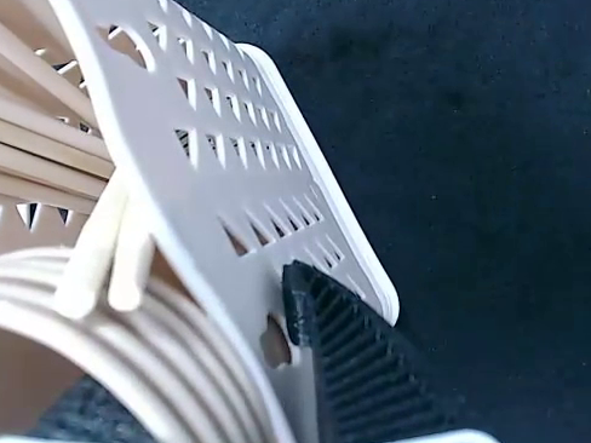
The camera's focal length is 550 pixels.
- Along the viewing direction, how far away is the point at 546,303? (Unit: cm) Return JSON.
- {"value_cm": 20.8}
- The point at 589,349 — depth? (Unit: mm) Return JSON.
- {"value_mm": 209}
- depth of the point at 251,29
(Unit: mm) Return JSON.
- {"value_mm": 207}
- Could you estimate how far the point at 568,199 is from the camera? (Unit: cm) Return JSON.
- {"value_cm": 20.1}
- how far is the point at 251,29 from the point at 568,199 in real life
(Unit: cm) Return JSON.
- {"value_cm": 13.3}
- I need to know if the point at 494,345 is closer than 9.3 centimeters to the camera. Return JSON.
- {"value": false}
